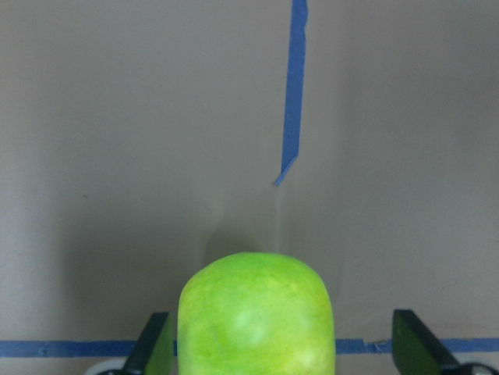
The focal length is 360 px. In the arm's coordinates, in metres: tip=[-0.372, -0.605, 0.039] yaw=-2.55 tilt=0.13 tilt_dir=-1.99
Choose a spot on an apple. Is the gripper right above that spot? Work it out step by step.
Apple: at (257, 312)
Spot straight below the gripper: (279, 318)
Gap right in the picture ~ -0.011 m
Gap up in the picture ~ 0.006 m
Picture right, in the arm's axes = (cos(yaw), sin(yaw)) = (cos(-2.55), sin(-2.55)) = (-0.830, -0.558)
Picture up, in the arm's axes = (-sin(yaw), cos(yaw)) = (0.558, -0.830)
Move = gap right * picture right + gap up * picture up = -0.011 * (-0.830, -0.558) + 0.006 * (0.558, -0.830) = (0.012, 0.001) m
Target = tip + move = (-0.372, -0.605) + (0.012, 0.001) = (-0.360, -0.604) m
Distance to move = sqrt(0.012**2 + 0.001**2) = 0.012 m
Lined up (within 0.02 m)? 0.012 < 0.02, so yes
